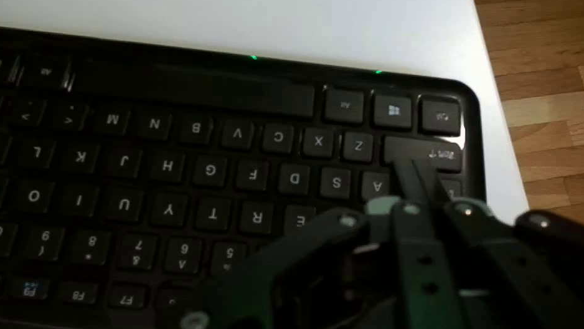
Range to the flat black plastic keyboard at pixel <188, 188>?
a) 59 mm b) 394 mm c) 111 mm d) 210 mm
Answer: d)
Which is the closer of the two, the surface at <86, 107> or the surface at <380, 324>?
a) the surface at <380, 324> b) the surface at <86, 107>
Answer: a)
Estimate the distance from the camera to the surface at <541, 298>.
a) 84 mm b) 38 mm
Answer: a)
